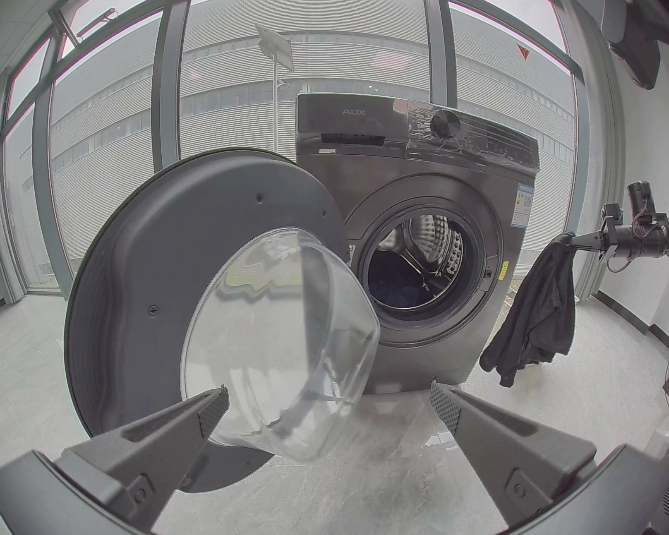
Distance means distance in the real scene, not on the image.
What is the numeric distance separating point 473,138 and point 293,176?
407mm

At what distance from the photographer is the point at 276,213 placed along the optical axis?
211 millimetres

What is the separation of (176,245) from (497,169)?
1.926ft

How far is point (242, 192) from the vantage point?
168 millimetres

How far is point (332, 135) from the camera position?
0.370 meters

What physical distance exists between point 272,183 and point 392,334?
50.2 centimetres

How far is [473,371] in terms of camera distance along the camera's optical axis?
29.29 inches

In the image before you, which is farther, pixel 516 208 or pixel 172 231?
pixel 516 208

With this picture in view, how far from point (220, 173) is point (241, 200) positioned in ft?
0.097

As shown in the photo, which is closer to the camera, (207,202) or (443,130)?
(207,202)

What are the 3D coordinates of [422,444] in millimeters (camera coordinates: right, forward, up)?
(269, 492, -520)

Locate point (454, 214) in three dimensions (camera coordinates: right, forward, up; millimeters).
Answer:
(269, 442, 120)

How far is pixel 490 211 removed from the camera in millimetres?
443

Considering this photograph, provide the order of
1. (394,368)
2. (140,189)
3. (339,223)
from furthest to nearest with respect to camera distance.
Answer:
(394,368), (339,223), (140,189)

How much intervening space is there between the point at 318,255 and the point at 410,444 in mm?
635

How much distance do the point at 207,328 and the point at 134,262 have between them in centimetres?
8.1

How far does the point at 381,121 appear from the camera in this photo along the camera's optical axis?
0.359 metres

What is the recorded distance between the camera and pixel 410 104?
1.157ft

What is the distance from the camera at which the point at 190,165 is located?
0.140 metres

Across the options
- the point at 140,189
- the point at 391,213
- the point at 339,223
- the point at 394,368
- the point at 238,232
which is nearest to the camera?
the point at 140,189

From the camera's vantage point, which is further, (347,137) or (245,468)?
(347,137)

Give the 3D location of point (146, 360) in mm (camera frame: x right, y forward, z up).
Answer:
(-127, 107, -61)

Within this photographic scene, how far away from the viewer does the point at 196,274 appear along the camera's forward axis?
5.60 inches
